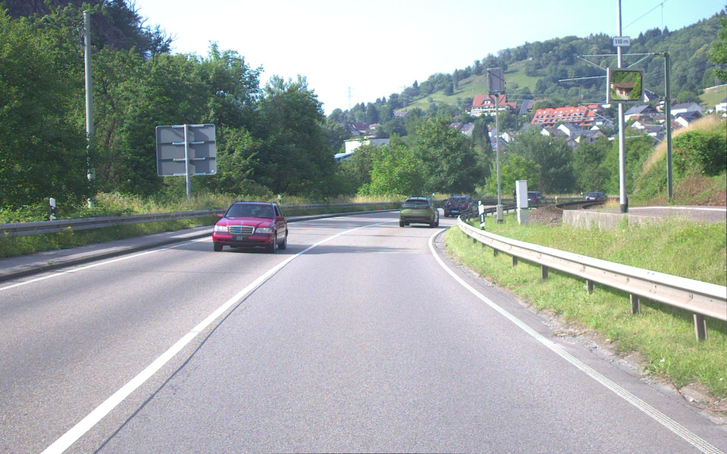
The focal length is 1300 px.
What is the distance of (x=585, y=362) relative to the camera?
1213cm

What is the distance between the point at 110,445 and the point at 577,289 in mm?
11139

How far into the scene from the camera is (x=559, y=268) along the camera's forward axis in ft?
72.2

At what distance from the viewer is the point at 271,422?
343 inches

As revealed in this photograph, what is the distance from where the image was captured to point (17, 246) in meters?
28.4

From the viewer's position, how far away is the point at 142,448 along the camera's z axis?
7.76m

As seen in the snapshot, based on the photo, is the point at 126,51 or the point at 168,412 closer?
the point at 168,412

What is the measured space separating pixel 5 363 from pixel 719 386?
19.8 ft

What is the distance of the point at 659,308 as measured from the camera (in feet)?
49.0

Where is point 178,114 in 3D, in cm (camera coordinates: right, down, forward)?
(-951, -555, 6746)

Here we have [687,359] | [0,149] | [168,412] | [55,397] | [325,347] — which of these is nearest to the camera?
[168,412]

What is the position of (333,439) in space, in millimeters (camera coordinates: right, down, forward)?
(-171, 1355, 8156)

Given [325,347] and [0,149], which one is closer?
[325,347]

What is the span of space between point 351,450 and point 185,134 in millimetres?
52653

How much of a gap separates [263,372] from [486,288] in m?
10.8

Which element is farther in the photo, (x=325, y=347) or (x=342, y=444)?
(x=325, y=347)

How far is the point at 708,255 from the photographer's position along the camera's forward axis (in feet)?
54.1

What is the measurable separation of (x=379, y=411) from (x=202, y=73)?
62.0 m

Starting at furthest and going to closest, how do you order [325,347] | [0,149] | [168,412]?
1. [0,149]
2. [325,347]
3. [168,412]

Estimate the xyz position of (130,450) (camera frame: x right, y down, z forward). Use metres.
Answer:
(-1.38, 1.35, 7.72)

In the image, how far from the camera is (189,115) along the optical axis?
230 ft

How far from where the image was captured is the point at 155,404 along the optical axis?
9.41m

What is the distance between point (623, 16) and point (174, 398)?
1822 centimetres
